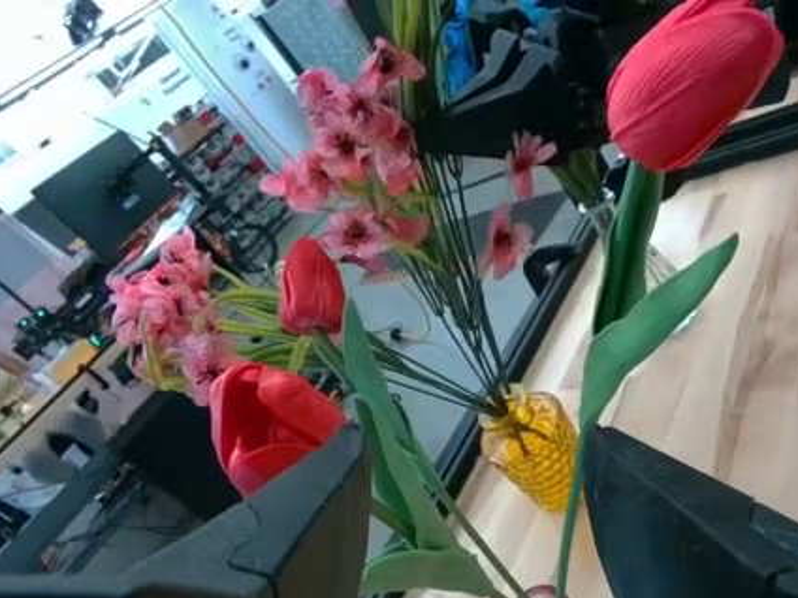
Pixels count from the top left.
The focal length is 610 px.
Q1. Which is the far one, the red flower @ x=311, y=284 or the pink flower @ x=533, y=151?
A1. The pink flower lies farther out.

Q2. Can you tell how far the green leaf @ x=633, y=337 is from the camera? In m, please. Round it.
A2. Approximately 0.19 m.

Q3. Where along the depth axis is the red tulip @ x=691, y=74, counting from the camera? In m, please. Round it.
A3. I'd estimate 0.14 m.

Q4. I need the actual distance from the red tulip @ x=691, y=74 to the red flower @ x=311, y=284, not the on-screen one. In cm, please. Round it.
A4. I get 17 cm.

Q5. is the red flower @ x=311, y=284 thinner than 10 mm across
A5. No

